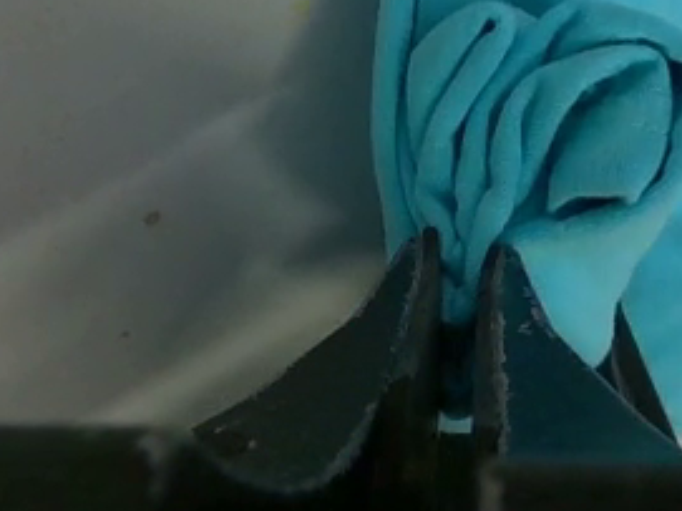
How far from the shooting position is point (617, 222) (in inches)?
6.91

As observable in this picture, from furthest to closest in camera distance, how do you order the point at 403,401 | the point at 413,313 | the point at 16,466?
the point at 413,313 → the point at 403,401 → the point at 16,466

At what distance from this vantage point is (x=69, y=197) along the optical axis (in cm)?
16.1

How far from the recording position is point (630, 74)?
0.557 ft

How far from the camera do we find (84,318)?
0.177 metres

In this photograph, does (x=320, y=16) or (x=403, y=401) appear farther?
(x=320, y=16)

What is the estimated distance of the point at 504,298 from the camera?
0.117 meters

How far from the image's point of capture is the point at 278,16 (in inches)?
6.59

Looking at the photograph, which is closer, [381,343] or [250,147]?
[381,343]

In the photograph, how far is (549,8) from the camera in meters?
0.182

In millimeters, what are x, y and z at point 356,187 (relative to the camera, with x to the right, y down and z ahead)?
(4, -14, 207)

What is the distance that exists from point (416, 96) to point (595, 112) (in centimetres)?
3.3

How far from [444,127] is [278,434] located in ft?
0.302

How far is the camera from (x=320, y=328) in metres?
0.225

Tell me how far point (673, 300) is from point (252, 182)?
0.436 ft

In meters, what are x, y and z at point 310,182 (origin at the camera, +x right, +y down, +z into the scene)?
(-0.005, -0.015, 0.196)

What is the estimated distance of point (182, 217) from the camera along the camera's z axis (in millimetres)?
179

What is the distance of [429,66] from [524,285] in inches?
2.20

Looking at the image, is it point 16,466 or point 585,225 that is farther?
point 585,225

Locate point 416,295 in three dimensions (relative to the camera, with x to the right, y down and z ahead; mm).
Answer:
(9, 5, 119)

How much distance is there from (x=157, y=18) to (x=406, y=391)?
8.5cm

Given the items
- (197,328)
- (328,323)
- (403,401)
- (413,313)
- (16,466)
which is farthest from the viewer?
(328,323)

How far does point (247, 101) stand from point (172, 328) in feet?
0.153
